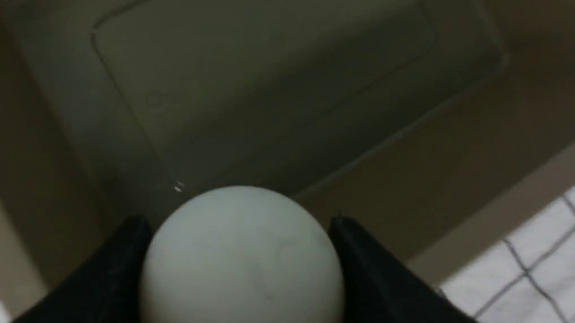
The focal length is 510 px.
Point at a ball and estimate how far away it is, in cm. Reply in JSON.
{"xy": [242, 268], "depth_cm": 8.7}
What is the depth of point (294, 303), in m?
0.087
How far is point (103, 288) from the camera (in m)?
0.084
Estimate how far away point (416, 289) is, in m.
0.084
